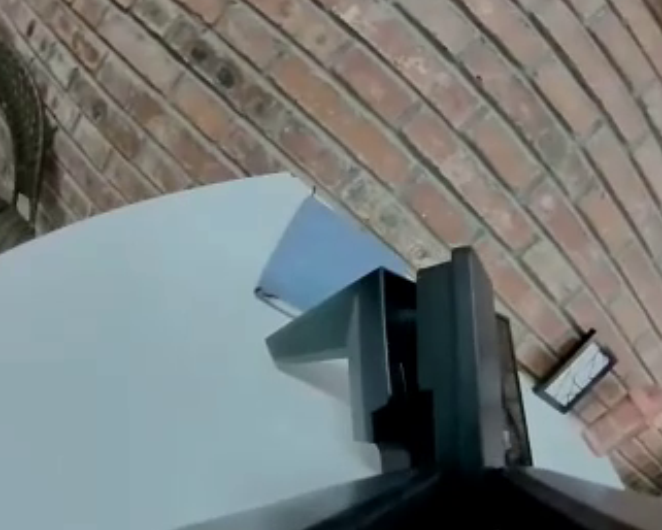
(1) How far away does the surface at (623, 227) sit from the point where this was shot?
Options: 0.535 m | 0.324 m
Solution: 0.324 m
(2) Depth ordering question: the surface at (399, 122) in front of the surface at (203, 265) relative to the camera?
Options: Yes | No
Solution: No
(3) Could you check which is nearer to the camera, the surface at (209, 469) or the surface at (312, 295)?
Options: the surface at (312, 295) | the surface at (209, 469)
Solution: the surface at (209, 469)
